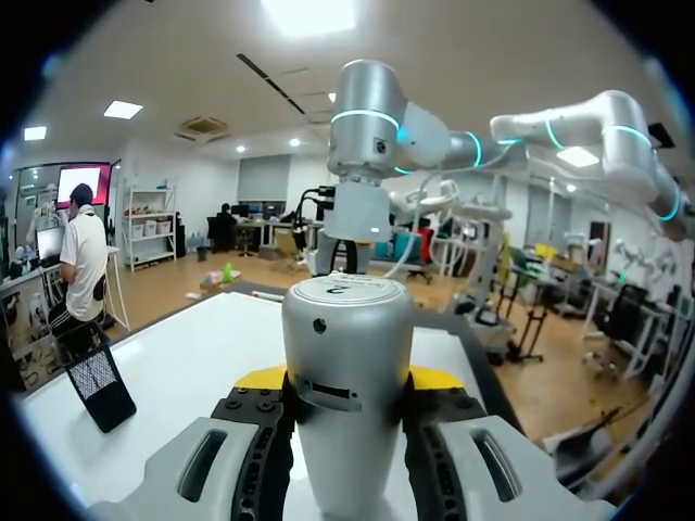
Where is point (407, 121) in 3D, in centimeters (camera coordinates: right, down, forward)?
(8.3, -22.4, 29.0)

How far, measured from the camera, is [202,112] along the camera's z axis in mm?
2357

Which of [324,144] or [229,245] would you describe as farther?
[229,245]

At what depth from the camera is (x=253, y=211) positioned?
5.35 m

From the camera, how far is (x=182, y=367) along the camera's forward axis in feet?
0.82

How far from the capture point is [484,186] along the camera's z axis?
174.12 inches

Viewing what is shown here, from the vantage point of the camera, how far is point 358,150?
0.851ft

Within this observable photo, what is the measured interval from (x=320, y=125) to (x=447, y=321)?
156.40 inches

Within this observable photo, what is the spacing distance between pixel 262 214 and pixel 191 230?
1833mm

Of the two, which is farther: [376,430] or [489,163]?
[489,163]

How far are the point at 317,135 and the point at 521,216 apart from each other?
4.52 meters

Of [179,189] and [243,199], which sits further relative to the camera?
[243,199]

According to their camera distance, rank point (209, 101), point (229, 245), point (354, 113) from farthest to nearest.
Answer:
point (229, 245), point (209, 101), point (354, 113)

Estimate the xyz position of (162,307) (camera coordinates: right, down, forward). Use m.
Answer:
(-2.062, 0.423, 1.830)

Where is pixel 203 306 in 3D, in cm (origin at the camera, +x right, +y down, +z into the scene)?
(-35.2, 9.0, 45.6)

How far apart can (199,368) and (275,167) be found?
19.002ft

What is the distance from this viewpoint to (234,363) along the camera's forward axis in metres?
0.30

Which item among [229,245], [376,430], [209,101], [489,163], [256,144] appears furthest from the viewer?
[229,245]

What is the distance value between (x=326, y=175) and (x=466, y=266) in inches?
146.97

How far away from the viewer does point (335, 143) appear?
27.4cm

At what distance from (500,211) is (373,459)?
1909 mm

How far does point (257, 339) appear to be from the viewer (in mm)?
375

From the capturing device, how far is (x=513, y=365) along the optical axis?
57.20 inches
